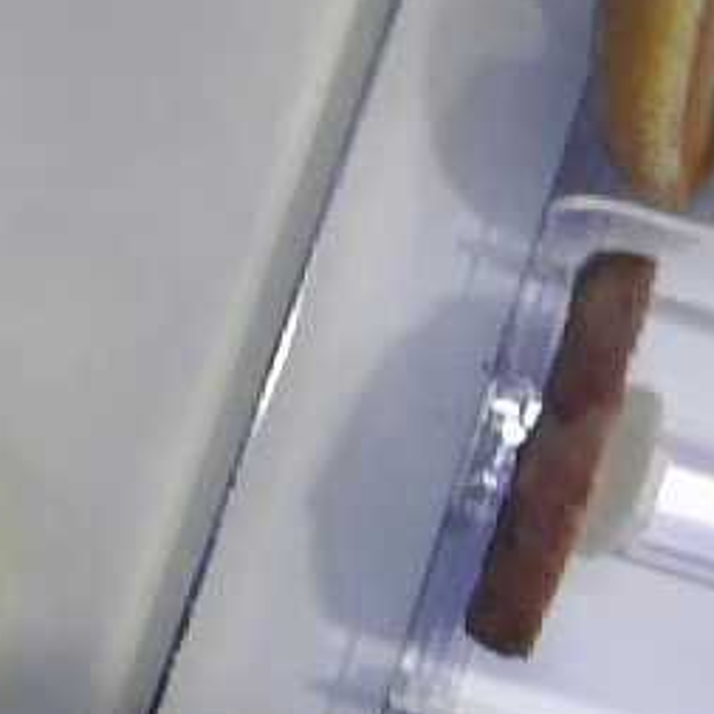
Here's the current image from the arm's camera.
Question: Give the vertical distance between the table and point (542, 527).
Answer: about 9.5 centimeters

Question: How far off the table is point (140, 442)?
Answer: about 0.0 centimeters

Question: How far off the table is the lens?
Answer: about 34.8 centimeters

